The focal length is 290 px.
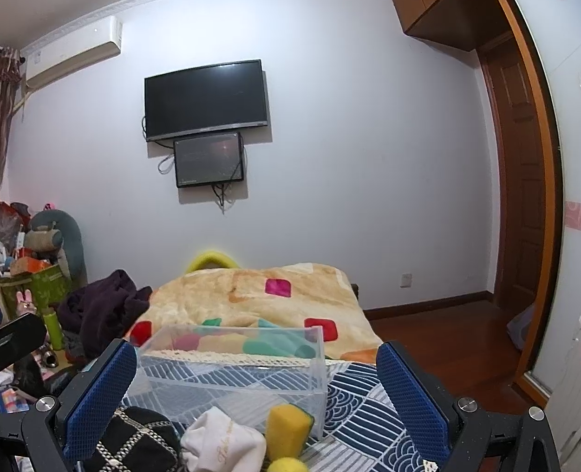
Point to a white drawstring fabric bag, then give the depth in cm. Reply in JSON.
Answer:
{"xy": [224, 444], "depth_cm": 20.8}

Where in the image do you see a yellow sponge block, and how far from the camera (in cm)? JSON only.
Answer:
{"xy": [286, 430], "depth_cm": 22.5}

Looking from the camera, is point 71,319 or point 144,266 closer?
point 71,319

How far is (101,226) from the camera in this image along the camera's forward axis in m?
1.572

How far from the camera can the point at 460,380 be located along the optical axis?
3.606 ft

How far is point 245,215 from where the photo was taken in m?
1.671

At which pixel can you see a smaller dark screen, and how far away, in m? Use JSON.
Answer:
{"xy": [210, 159], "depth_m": 1.528}

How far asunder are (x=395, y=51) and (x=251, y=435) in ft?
7.154

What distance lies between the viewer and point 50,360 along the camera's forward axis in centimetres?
69.2

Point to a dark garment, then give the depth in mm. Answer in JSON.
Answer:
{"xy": [103, 309], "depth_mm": 733}

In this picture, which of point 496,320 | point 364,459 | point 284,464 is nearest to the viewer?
point 284,464

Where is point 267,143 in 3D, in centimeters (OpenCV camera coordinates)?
(-12.2, -54.5, 162.2)

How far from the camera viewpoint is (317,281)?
38.12 inches

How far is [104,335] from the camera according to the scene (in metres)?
0.703

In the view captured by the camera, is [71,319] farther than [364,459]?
Yes

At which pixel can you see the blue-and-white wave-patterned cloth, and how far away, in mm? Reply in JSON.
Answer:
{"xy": [361, 449], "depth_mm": 244}

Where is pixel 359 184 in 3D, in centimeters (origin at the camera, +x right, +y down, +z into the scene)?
(42.3, -31.5, 171.4)

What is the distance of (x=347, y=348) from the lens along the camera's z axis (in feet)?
1.991

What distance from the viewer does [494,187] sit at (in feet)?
5.868

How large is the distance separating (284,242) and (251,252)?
0.691ft

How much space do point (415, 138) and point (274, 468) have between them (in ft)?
6.354

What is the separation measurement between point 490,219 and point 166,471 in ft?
7.895

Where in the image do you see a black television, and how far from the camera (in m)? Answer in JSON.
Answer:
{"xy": [206, 98], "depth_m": 1.482}
